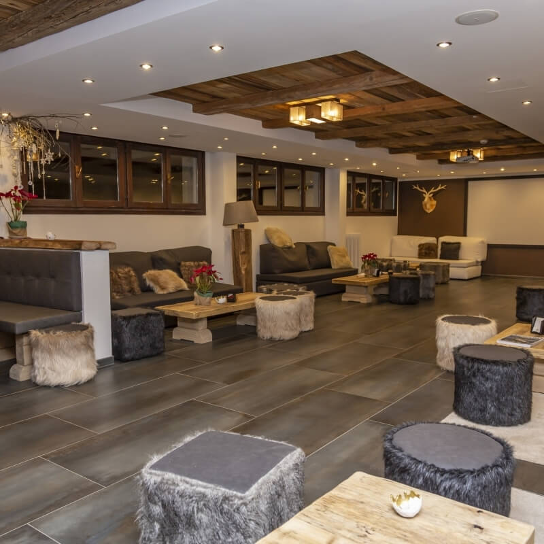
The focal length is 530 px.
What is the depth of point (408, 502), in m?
1.576
